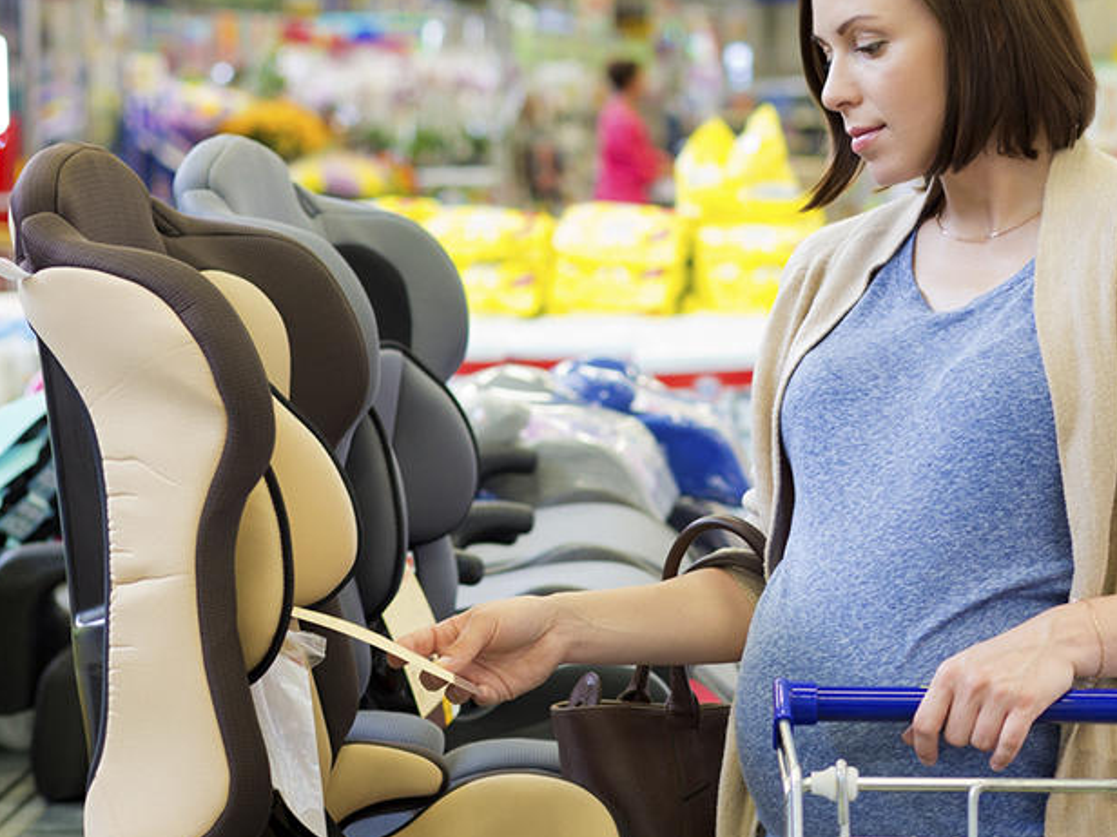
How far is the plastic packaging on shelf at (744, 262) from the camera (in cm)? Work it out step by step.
Edges: (698, 226), (817, 226)
True size: about 31.9 cm
Size in pixels = 817 - 698 = 119 px
Focal length: about 2090 px
Distance = focal length * true size / size in pixels = 2090 * 31.9 / 119 = 560.3 cm
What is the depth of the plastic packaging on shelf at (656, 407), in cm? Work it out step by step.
Edges: (579, 359), (740, 507)
True size: about 42.3 cm
Size in pixels = sqrt((740 - 579)^2 + (507 - 359)^2) = 219 px
Distance = focal length * true size / size in pixels = 2090 * 42.3 / 219 = 403.7 cm
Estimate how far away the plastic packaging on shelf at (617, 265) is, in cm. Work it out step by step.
Edges: (551, 259), (688, 259)
True size: about 36.2 cm
Size in pixels = 688 - 551 = 137 px
Distance = focal length * true size / size in pixels = 2090 * 36.2 / 137 = 552.2 cm
